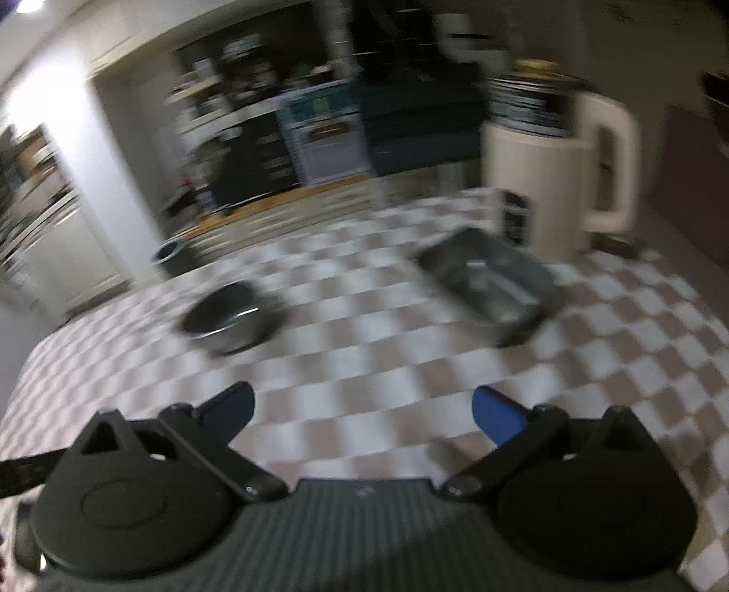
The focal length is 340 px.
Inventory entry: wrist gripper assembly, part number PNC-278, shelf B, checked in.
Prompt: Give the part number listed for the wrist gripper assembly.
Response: PNC-278

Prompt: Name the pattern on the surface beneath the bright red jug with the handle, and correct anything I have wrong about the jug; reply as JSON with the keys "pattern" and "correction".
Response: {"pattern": "checkered", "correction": "The jug with the handle is cream, not bright red."}

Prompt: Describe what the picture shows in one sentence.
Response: A black two-fingered gripper faces a checkered table holding a round grey bowl, a square grey dish and a cream jug-like container with a handle, with a blurry kitchen-like area behind.

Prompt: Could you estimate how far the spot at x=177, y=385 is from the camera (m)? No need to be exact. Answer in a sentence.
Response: Seen from the camera, the spot at x=177, y=385 lies at a depth of 0.34 m.

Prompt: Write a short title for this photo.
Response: Gripper over a checkered table

